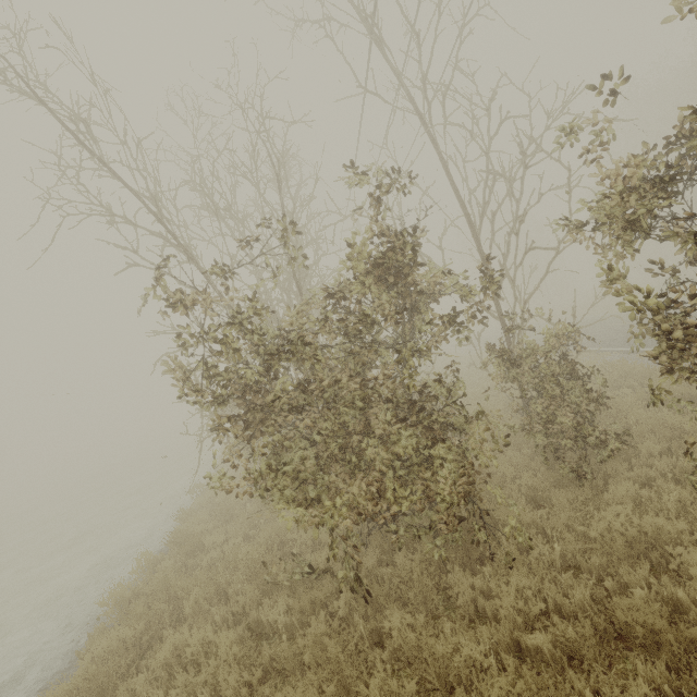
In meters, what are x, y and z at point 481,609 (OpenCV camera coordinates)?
(1.72, 3.37, 4.50)

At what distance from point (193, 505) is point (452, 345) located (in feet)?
93.8

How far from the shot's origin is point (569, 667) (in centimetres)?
360

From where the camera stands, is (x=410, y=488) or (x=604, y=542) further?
(x=604, y=542)

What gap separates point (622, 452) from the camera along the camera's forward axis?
670 centimetres

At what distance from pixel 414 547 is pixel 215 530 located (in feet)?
18.3

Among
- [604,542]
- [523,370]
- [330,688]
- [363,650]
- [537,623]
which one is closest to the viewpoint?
[330,688]

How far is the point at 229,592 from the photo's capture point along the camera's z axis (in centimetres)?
627

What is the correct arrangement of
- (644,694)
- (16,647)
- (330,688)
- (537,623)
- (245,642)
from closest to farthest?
(644,694) < (330,688) < (537,623) < (245,642) < (16,647)

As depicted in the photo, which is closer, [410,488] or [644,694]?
[644,694]

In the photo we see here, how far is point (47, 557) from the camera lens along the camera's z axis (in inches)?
546

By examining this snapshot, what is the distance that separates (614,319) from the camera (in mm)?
19641

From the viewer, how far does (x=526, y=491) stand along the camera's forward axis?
6277 millimetres

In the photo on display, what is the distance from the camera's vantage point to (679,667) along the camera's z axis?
3.17m

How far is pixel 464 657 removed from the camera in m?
3.88

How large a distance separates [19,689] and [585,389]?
11.7 meters

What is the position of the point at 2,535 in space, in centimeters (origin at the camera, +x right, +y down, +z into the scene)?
(-1958, 1058, 1973)

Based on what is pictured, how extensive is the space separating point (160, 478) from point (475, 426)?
21.8 metres

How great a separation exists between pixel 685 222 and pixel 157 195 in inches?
327

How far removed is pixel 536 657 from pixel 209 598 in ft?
17.1

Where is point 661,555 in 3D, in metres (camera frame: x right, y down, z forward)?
(3.92, 2.60, 4.37)

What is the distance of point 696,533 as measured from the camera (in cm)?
423

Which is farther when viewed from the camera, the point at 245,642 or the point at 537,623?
the point at 245,642
